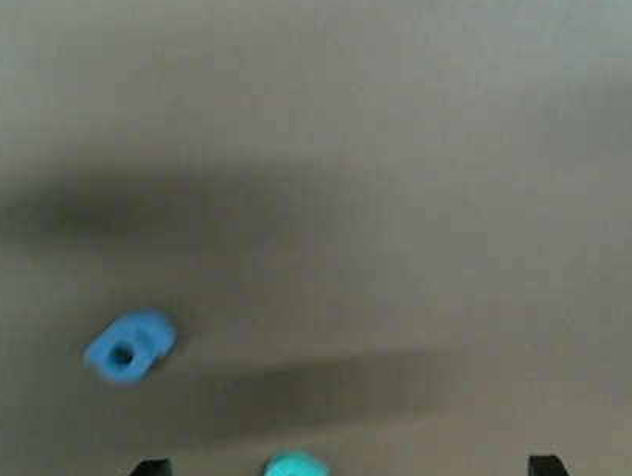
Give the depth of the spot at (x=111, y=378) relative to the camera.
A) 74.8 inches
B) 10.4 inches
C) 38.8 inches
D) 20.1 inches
B
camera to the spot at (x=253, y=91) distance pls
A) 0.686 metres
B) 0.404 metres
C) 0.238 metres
C
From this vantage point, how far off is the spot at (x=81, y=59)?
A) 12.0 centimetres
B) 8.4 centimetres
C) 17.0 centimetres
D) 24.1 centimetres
D
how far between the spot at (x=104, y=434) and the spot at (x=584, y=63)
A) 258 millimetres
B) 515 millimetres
A
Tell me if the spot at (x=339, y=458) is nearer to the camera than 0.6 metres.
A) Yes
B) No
A
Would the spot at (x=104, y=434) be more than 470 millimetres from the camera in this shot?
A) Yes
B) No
B
